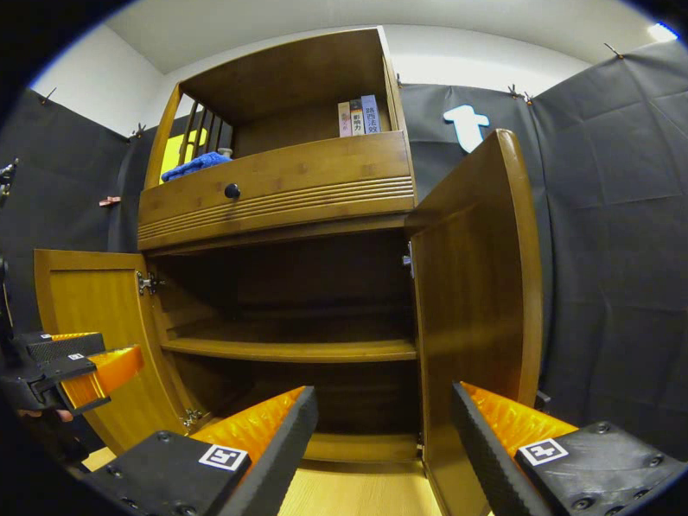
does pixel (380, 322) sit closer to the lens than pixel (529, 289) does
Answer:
No.
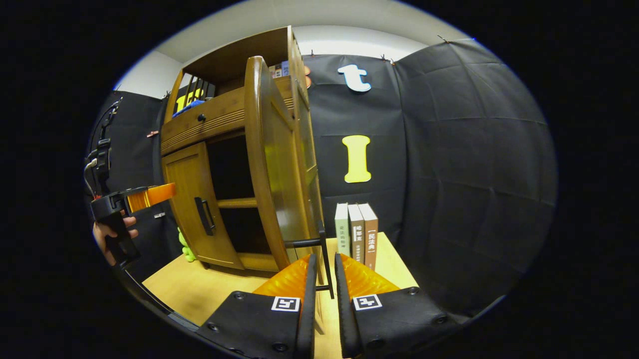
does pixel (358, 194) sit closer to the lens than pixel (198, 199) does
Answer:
No.
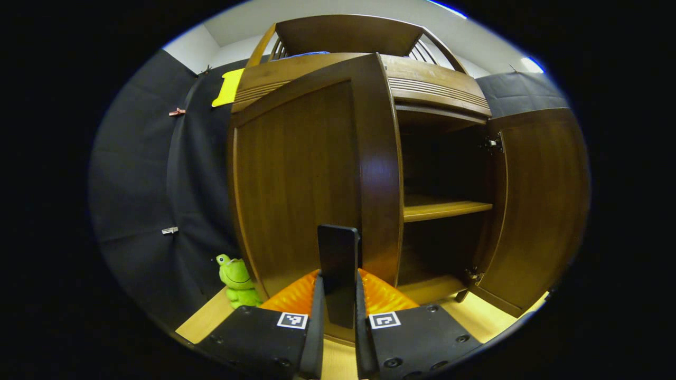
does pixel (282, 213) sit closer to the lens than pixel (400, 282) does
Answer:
Yes.
